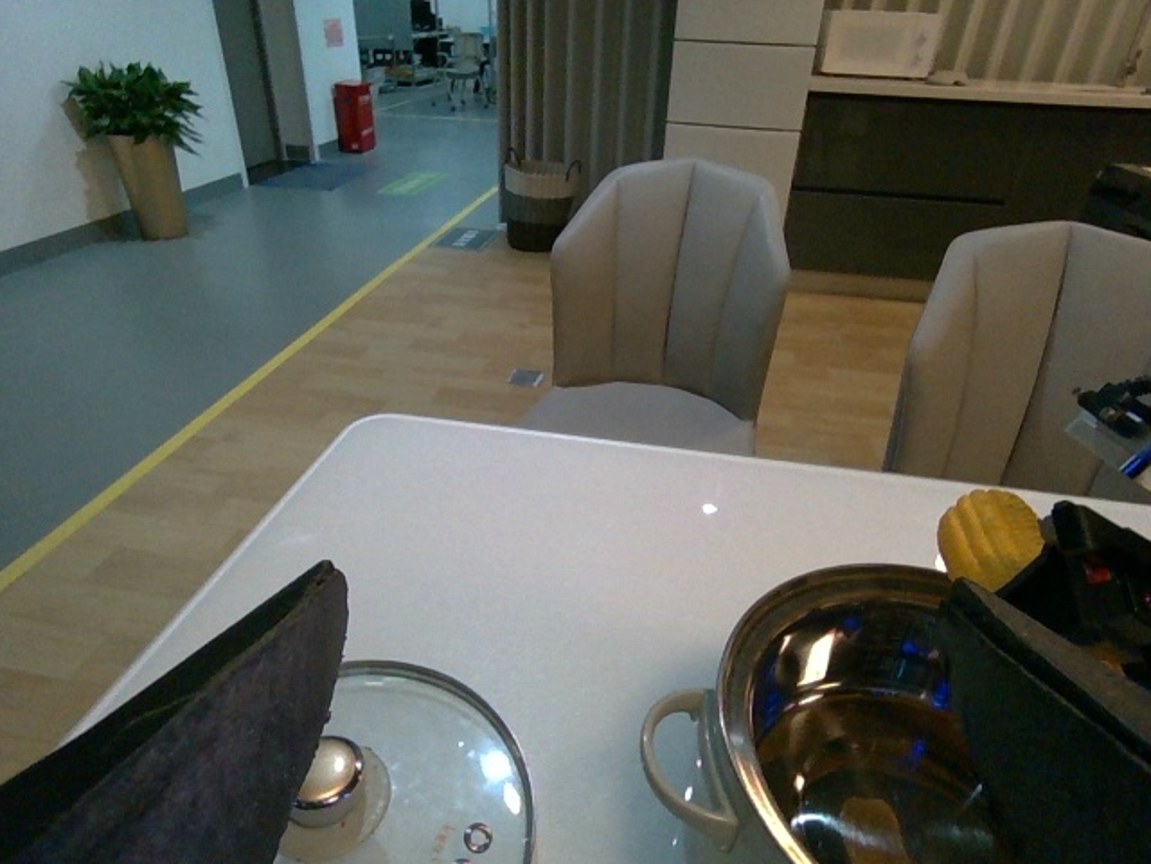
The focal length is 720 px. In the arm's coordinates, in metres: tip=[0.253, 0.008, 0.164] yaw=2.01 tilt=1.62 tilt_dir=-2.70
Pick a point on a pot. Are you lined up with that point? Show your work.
Pot: at (833, 751)
Going straight down, the gripper lands: below the picture
Error right in the picture ≈ 0.153 m
Error up in the picture ≈ 0.211 m
Picture right, in the arm's axes = (cos(yaw), sin(yaw)) = (cos(2.01), sin(2.01)) = (-0.425, 0.905)
Picture up, in the arm's axes = (-sin(yaw), cos(yaw)) = (-0.905, -0.425)
Move = error right × picture right + error up × picture up = 0.153 × (-0.425, 0.905) + 0.211 × (-0.905, -0.425) = (-0.256, 0.049) m
Goal = tip + move = (0.253, 0.008) + (-0.256, 0.049) = (-0.003, 0.057) m
Distance to move = √((-0.256)² + 0.049²) = 0.261 m
Lined up (within 0.02 m)? 0.261 ≥ 0.02, so no
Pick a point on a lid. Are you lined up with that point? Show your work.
Lid: at (445, 783)
Going straight down, the gripper lands: below the picture
Error right in the picture ≈ -0.081 m
Error up in the picture ≈ 0.225 m
Picture right, in the arm's axes = (cos(yaw), sin(yaw)) = (cos(2.01), sin(2.01)) = (-0.425, 0.905)
Picture up, in the arm's axes = (-sin(yaw), cos(yaw)) = (-0.905, -0.425)
Move = error right × picture right + error up × picture up = -0.081 × (-0.425, 0.905) + 0.225 × (-0.905, -0.425) = (-0.169, -0.169) m
Goal = tip + move = (0.253, 0.008) + (-0.169, -0.169) = (0.084, -0.161) m
Distance to move = √((-0.169)² + (-0.169)²) = 0.239 m
Lined up (within 0.02 m)? 0.239 ≥ 0.02, so no
